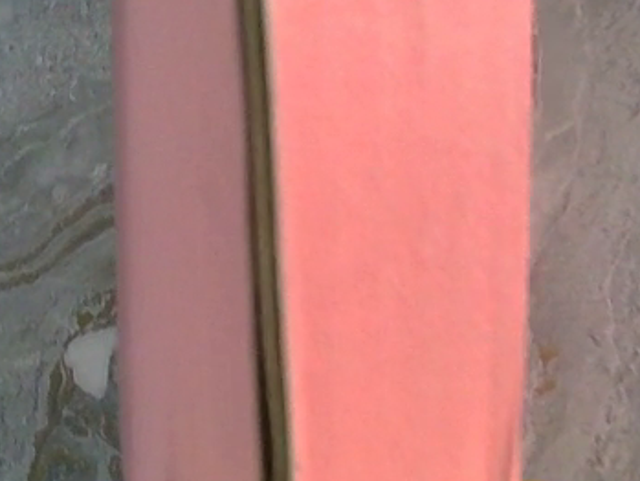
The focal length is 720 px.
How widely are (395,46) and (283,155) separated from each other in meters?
0.01

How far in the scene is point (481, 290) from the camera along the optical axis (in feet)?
0.20

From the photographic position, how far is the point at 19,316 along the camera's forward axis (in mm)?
222

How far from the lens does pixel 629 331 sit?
6.71 inches

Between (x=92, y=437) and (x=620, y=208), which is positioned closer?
(x=620, y=208)

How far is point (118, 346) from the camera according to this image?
21.0cm

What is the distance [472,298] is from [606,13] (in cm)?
15.2

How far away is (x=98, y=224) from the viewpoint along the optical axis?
0.22m

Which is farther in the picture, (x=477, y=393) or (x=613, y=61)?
(x=613, y=61)

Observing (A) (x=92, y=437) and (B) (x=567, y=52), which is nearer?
(B) (x=567, y=52)

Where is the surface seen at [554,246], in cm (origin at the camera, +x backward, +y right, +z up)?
(-17.9, 5.8, -0.2)

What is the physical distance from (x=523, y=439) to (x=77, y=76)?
17.3 centimetres

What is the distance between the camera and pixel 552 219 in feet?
0.59

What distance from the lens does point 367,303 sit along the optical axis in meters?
0.06

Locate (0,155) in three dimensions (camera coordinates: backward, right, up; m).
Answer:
(-0.236, -0.106, 0.028)

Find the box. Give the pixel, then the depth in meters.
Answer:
(323, 239), 0.056 meters

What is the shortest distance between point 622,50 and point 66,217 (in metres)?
0.17

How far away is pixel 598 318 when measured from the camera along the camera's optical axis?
6.81 inches
